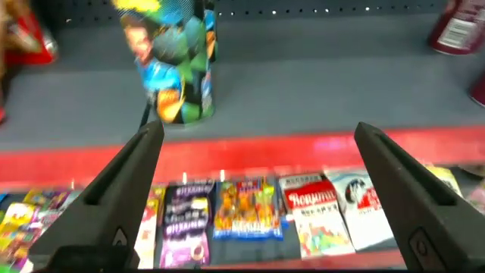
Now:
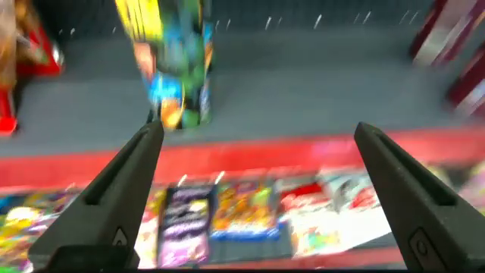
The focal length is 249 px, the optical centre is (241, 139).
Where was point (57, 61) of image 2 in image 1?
[49, 50]
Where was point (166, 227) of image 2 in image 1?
[165, 226]
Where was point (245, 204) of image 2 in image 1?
[248, 203]
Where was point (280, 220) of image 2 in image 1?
[283, 220]
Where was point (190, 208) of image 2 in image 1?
[190, 207]
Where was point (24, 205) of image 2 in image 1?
[22, 202]
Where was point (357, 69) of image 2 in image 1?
[370, 61]
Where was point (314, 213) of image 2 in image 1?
[318, 213]
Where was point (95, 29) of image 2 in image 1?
[91, 17]
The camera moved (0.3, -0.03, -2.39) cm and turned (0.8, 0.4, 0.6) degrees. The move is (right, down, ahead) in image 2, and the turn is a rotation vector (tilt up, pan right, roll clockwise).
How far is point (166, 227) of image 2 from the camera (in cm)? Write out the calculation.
Same point in image 1: (165, 226)
Lens distortion: small
With the camera's turn undone = (165, 226) rotated by (-0.8, -0.4, -0.6) degrees = (164, 231)
Parallax in y = 231 - 227 = 4 px, too small to triangulate
Depth ≈ 62.9 cm
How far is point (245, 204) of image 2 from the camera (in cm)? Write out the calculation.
Same point in image 1: (248, 203)
Lens distortion: small
With the camera's turn undone = (248, 203) rotated by (-0.8, -0.4, -0.6) degrees = (247, 207)
Parallax in y = 207 - 204 = 3 px, too small to triangulate
Depth ≈ 65.6 cm
